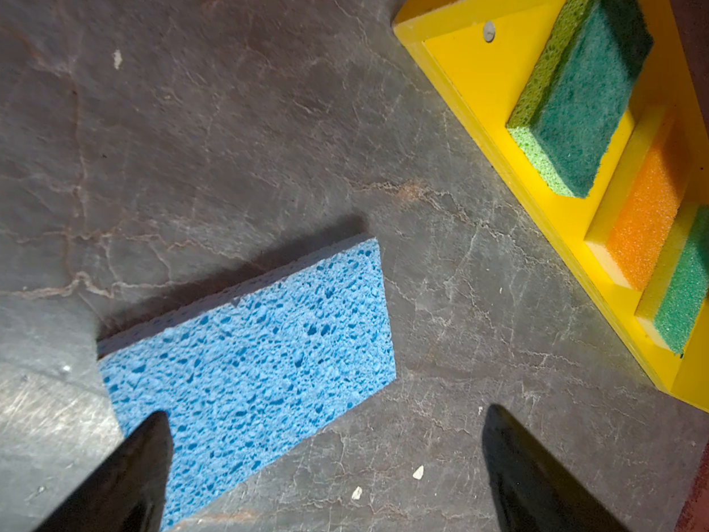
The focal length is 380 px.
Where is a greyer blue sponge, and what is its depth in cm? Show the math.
Pixel: (257, 363)
Edge pixels: (230, 289), (294, 445)
Apparent span = √((294 - 230)² + (445 - 289)²) = 169 px
Real span ≈ 7.5 cm
Depth = focal length × real span / apparent span = 380 × 7.5 / 169 = 16.9 cm
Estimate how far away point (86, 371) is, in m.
0.138
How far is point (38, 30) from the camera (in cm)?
11.9
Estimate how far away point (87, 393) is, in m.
0.139
